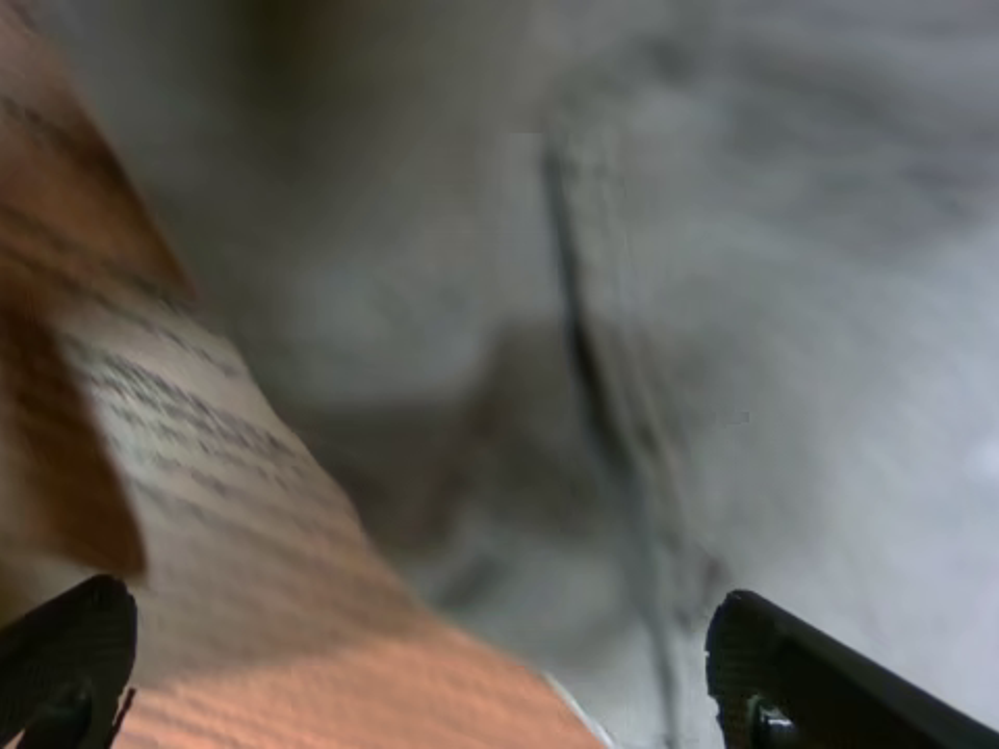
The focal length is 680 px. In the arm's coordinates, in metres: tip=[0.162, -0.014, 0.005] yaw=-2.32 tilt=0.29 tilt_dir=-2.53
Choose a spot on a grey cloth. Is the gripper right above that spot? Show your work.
Grey cloth: pixel (791, 165)
Where the gripper would land: (390, 530)
Error right in the image ≈ 0.061 m
Error up in the image ≈ 0.054 m
Image right, in the arm's axes = (cos(yaw), sin(yaw)) = (cos(-2.32), sin(-2.32)) = (-0.681, -0.732)
Image up, in the arm's axes = (-sin(yaw), cos(yaw)) = (0.732, -0.681)
Move = error right × image right + error up × image up = 0.061 × (-0.681, -0.732) + 0.054 × (0.732, -0.681) = (-0.002, -0.081) m
Goal = tip + move = (0.162, -0.014) + (-0.002, -0.081) = (0.160, -0.095) m
Length of the move = √((-0.002)² + (-0.081)²) = 0.081 m
Lined up (within 0.02 m)? 0.081 ≥ 0.02, so no
